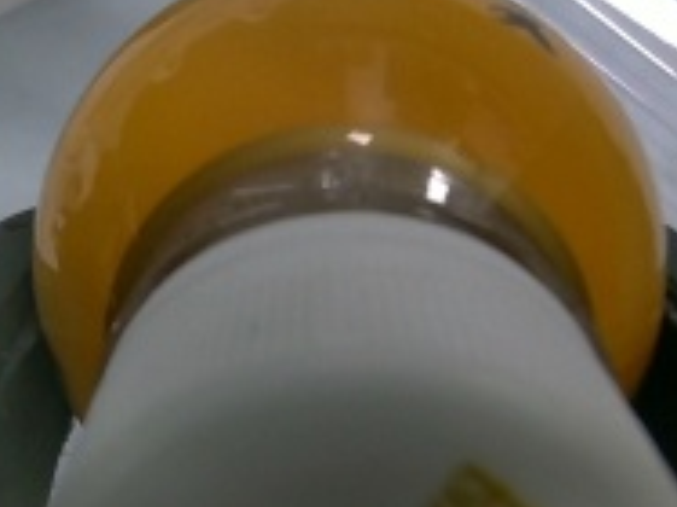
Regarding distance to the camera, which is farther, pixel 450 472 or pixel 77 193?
pixel 77 193

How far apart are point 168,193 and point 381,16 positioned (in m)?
0.026

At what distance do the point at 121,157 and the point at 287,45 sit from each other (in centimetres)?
1.9

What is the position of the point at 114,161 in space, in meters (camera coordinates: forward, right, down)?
(0.075, -0.022, -0.009)

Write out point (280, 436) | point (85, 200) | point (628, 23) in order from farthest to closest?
point (628, 23), point (85, 200), point (280, 436)

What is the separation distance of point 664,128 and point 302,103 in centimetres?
17.7

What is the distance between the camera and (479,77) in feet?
0.247

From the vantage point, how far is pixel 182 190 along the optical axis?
0.073m

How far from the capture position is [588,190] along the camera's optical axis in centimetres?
8.0

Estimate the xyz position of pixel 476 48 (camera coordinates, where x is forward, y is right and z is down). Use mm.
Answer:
(76, 13, -20)

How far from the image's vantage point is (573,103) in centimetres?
7.9

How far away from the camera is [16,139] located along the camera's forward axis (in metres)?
0.219

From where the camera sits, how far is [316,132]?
0.236 ft

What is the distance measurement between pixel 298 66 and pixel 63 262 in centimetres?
3.1

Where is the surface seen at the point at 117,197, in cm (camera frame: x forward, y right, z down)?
(7.5, -2.2, -0.6)

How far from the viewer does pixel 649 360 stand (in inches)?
3.58

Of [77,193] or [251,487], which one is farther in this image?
[77,193]

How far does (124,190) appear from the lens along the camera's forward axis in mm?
75

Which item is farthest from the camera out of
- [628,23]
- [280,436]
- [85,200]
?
[628,23]

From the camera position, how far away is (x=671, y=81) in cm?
21.8

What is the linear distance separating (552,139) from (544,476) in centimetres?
3.6
